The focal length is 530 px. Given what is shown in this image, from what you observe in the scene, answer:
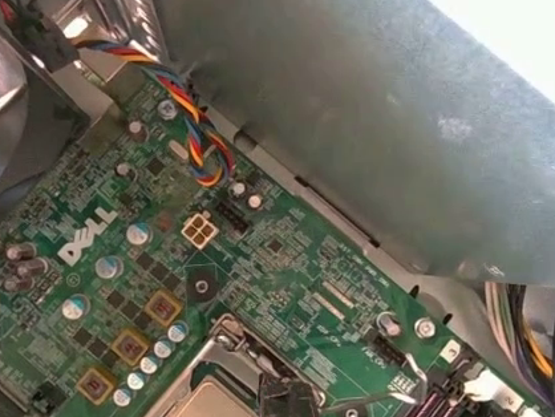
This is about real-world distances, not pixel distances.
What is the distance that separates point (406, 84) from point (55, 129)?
94 mm

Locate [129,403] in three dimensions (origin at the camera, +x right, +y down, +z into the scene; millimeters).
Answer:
(-53, 70, 187)

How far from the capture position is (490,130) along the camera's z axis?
8.6 cm

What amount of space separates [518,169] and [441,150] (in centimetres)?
1.7

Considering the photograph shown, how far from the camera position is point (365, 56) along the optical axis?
0.308 ft

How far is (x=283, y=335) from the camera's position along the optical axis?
0.660 ft

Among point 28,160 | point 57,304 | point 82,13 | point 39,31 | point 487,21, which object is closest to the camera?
point 487,21

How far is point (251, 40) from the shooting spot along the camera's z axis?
4.98 inches

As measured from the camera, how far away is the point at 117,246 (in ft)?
0.649

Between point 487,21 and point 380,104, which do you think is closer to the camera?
point 487,21

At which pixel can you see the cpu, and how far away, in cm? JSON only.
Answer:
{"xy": [197, 413], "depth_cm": 18.9}

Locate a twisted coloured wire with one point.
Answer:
(195, 150)

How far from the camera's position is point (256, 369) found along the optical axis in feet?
0.631

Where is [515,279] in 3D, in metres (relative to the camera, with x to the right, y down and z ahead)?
(0.061, 0.018, 0.137)

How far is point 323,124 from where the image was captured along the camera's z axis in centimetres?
14.0

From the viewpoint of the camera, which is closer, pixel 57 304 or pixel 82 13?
pixel 82 13

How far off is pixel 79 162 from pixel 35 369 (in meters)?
0.079

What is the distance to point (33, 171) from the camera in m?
0.145
